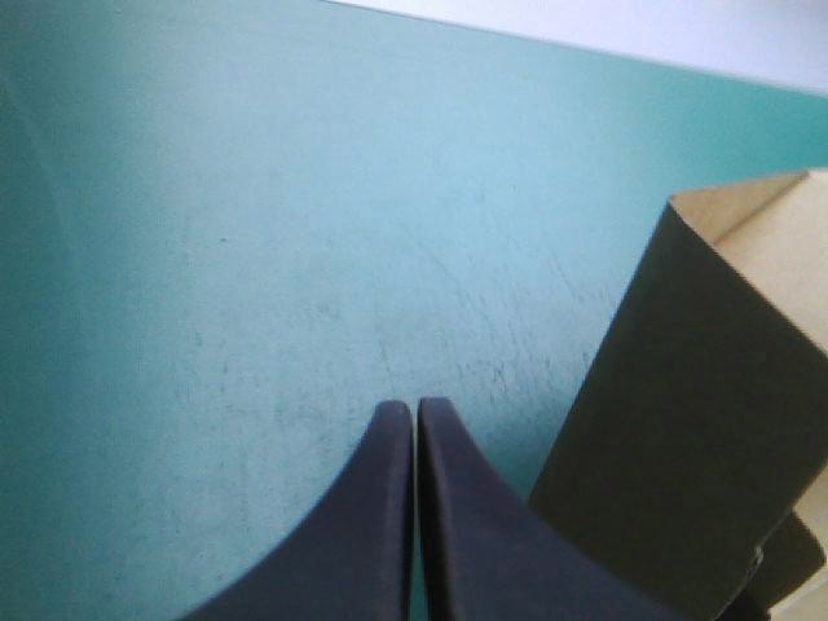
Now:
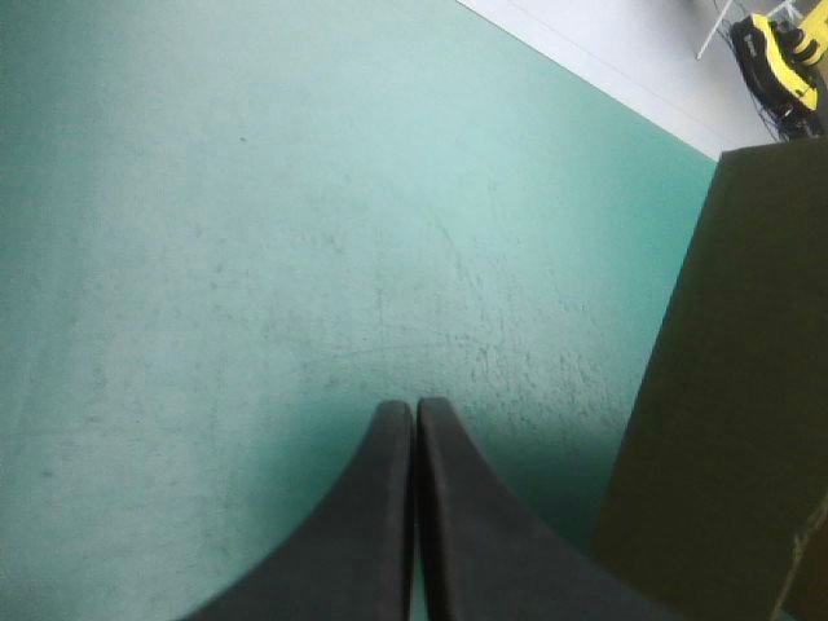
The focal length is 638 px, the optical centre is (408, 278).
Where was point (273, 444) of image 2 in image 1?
hidden
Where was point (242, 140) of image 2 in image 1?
[223, 240]
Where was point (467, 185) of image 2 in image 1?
[454, 207]
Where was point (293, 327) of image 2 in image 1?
[303, 404]
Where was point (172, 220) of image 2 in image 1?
[173, 338]
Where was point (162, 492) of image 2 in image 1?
[211, 588]
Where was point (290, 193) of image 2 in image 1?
[278, 275]
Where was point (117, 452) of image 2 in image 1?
[165, 563]
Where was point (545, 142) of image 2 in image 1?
[532, 133]
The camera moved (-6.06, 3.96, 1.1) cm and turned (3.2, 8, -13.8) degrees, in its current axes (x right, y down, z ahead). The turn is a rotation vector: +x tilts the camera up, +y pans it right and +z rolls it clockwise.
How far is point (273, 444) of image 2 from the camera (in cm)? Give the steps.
Same point in image 1: hidden, so can't triangulate
Estimated depth: about 27.9 cm
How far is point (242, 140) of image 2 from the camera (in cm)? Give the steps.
Same point in image 1: (223, 240)
Lens distortion: small
With the camera's turn undone = (223, 240) rotated by (-3.2, -8, 13.8) degrees = (135, 218)
Parallax in x = 135 - 242 = -107 px
Pixels from centre = 135 - 408 = -273 px
Depth = (focal length * move right - pixels from centre * move ahead) / parallax = (638 * (-6.06) - (-273) * 1.1) / (-107) = (-3866.28 - (-300.3)) / (-107) = -3565.98 / (-107) = 33.3 cm
